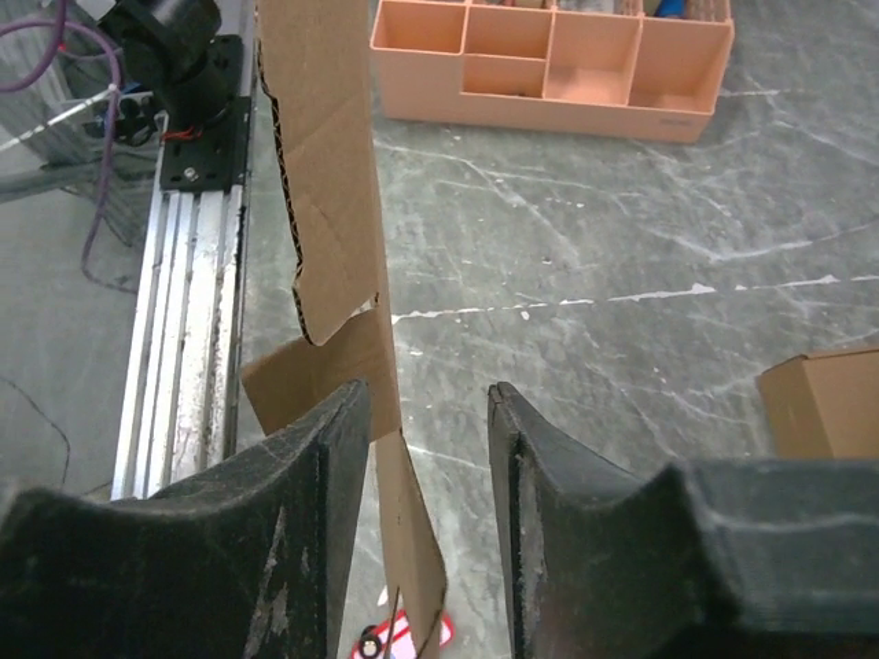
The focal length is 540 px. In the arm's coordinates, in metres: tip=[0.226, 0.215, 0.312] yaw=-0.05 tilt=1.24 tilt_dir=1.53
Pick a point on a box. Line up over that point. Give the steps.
Box: at (819, 394)
Spot straight below the gripper: (452, 480)
Error right in the picture ≈ 0.272 m
Error up in the picture ≈ 0.056 m
Picture right, in the arm's axes = (cos(yaw), sin(yaw)) = (cos(-0.05), sin(-0.05)) = (0.999, -0.050)
Picture up, in the arm's axes = (-sin(yaw), cos(yaw)) = (0.050, 0.999)
Move = error right × picture right + error up × picture up = 0.272 × (0.999, -0.050) + 0.056 × (0.050, 0.999) = (0.275, 0.042) m
New position = tip + move = (0.226, 0.215) + (0.275, 0.042) = (0.501, 0.257) m
Distance to move = √(0.275² + 0.042²) = 0.278 m
Lined up before the move (within 0.02 m)? 0.278 ≥ 0.02, so no
